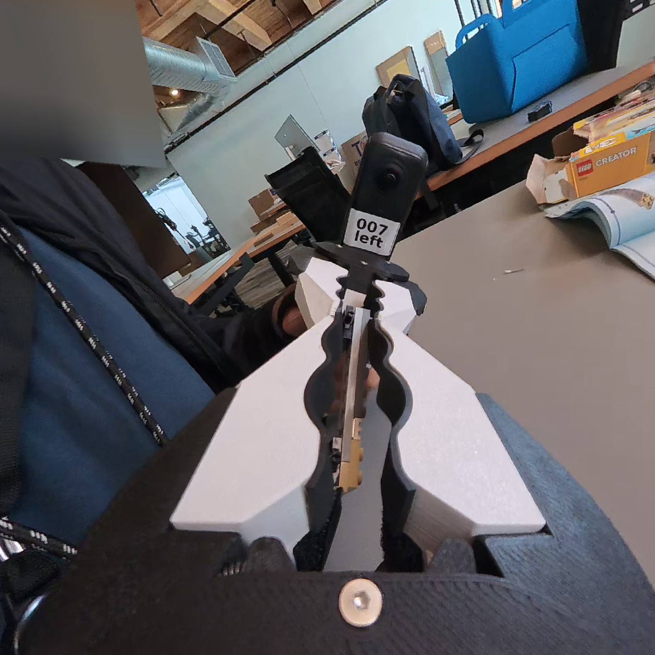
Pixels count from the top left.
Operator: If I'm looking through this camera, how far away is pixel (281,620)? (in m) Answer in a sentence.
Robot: It's 0.047m away.
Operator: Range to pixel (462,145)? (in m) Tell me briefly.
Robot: Depth: 1.198m.
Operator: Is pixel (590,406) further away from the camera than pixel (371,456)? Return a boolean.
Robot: false
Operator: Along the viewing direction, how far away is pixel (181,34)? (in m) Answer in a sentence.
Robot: The depth is 5.340m.
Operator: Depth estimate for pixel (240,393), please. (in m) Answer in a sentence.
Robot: Pixel (240,393) sits about 0.094m away.
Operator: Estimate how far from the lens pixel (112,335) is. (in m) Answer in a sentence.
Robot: It's about 0.246m away.
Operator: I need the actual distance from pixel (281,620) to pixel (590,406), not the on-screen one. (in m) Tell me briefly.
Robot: Somewhere around 0.222m.
